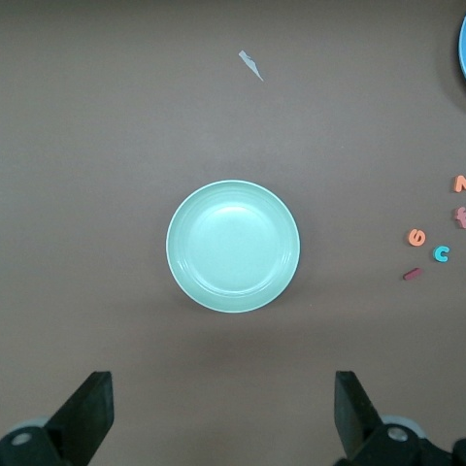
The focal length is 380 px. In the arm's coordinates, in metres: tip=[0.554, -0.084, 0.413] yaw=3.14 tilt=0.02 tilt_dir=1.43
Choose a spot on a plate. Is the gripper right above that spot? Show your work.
Plate: at (233, 237)
Going straight down, the gripper lands at: (243, 248)
Gap right in the picture ≈ -0.014 m
Gap up in the picture ≈ 0.017 m
Picture right, in the arm's axes = (cos(yaw), sin(yaw)) = (cos(3.14), sin(3.14)) = (-1.000, 0.002)
Picture up, in the arm's axes = (-sin(yaw), cos(yaw)) = (-0.002, -1.000)
Move = gap right × picture right + gap up × picture up = -0.014 × (-1.000, 0.002) + 0.017 × (-0.002, -1.000) = (0.014, -0.017) m
Target = tip + move = (0.554, -0.084) + (0.014, -0.017) = (0.568, -0.101) m
Distance to move = √(0.014² + (-0.017)²) = 0.022 m
Lined up (within 0.02 m)? 0.022 ≥ 0.02, so no
